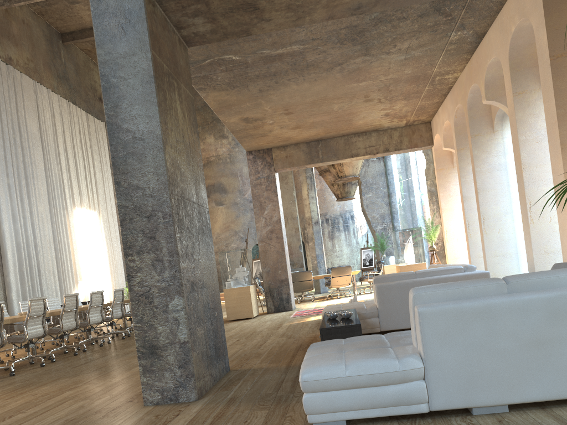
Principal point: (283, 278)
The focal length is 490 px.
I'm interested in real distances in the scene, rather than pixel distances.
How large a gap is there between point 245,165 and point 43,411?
22.6m

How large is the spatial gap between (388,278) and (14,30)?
16.9 metres

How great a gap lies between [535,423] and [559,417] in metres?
0.14

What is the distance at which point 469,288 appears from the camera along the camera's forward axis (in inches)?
107

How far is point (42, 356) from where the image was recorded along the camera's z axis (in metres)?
7.40

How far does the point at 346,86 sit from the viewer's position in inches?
319

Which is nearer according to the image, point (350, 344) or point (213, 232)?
point (350, 344)

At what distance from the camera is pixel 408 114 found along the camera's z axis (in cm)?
1018

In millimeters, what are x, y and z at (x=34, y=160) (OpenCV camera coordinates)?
(-8354, -3947, 16334)

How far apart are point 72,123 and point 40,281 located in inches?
277

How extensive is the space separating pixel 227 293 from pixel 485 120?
603 cm

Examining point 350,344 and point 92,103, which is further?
point 92,103

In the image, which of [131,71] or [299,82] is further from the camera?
[299,82]

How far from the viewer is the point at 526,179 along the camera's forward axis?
616cm

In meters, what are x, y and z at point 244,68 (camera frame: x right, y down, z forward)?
(-0.55, -2.97, 6.91)

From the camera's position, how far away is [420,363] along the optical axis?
2.66 meters

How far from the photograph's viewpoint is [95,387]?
491 cm

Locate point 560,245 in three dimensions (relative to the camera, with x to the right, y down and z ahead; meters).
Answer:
(3.49, -0.41, 6.13)

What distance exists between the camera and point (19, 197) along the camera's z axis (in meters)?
15.4

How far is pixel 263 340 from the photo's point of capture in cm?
688

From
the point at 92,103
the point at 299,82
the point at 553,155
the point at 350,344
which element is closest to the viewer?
the point at 350,344

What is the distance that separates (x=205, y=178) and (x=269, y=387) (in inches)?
889

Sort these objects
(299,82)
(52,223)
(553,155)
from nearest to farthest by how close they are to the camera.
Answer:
(553,155) → (299,82) → (52,223)
